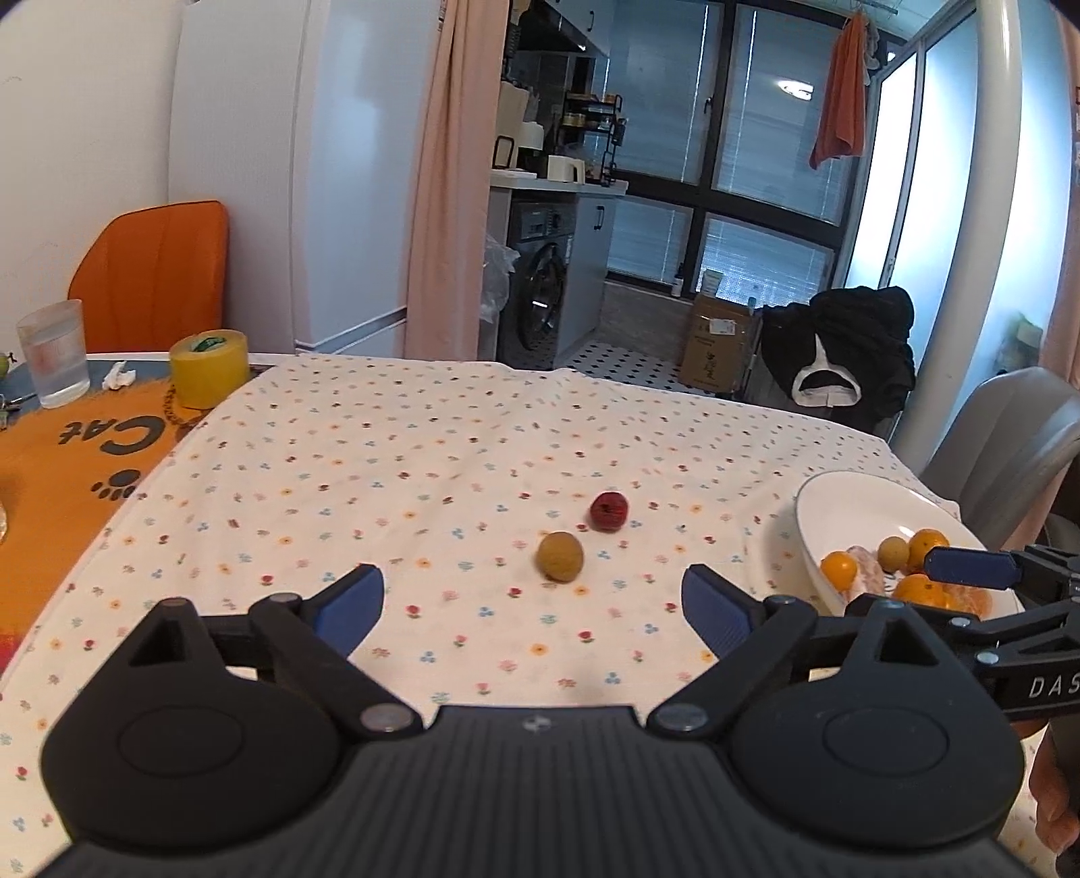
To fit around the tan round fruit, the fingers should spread 1.1 inches.
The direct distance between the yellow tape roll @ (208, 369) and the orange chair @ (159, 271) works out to 27.1 inches.
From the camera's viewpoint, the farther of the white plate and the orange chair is the orange chair.
